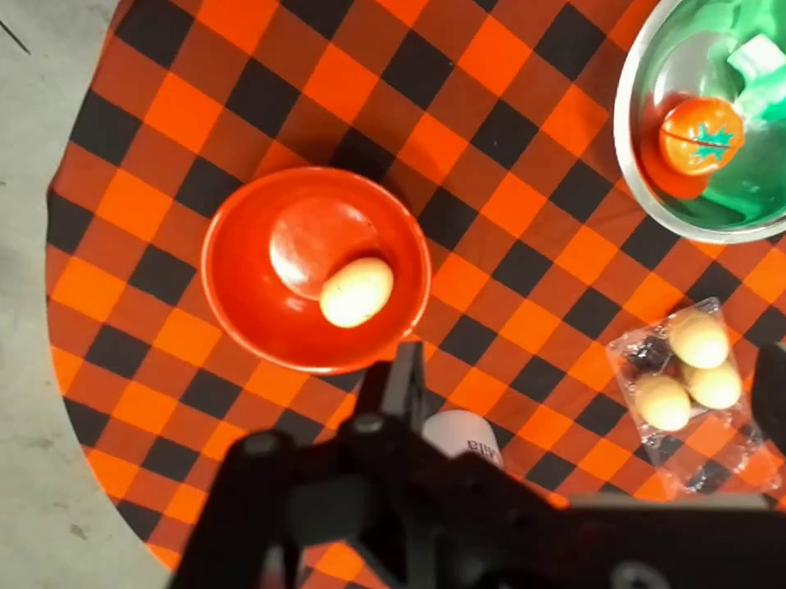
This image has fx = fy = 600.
Operator: Check the length of the pale tan egg.
Robot: I'd guess 2.5 in.
Operator: How far is the pale tan egg from me, looking through this camera?
Robot: Close to 18.0 in.
Operator: Which object, the white mug or the metal bowl at pixel <626, 155>, has more distance to the camera?
Robot: The white mug lies farther out.
Operator: How broad is the pale tan egg?
Robot: Around 1.7 in across.
Operator: Based on this photo, what's the distance between the white mug at pixel <460, 433> and the metal bowl at pixel <626, 155>?
Robot: My estimate is 11.0 in.
Operator: What's the straight distance from the pale tan egg at pixel <357, 292> over to the round table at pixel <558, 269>?
Robot: It comes to 6.9 in.
